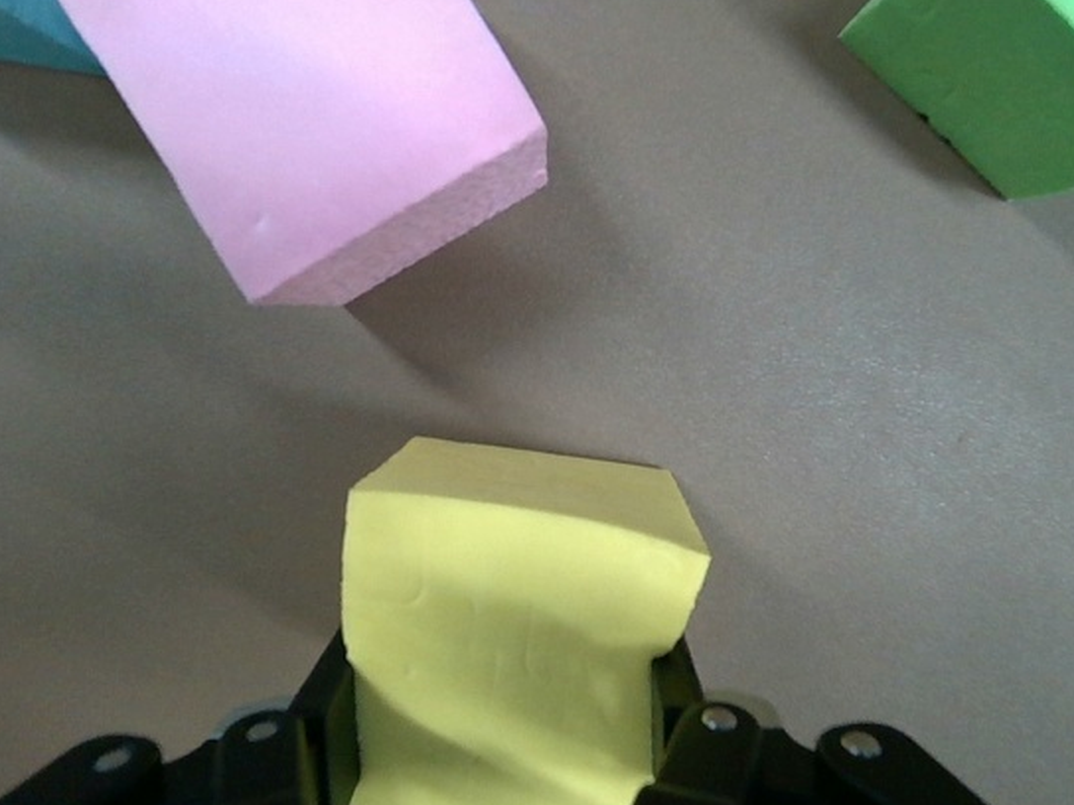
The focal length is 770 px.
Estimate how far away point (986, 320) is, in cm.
19.0
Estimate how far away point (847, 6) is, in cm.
18.5
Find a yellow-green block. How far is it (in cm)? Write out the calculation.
Pixel: (520, 585)
Opposite edges: (344, 622), (648, 662)
Size in the image = √((648 - 344)² + (662 - 622)²) = 307 px
Physical size ≈ 5.3 cm
Depth = focal length · physical size / size in the image = 770 · 5.3 / 307 = 13.3 cm
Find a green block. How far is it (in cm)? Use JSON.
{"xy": [1033, 32], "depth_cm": 13.6}
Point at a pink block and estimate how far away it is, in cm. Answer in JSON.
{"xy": [330, 103], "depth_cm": 12.7}
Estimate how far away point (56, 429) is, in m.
0.190
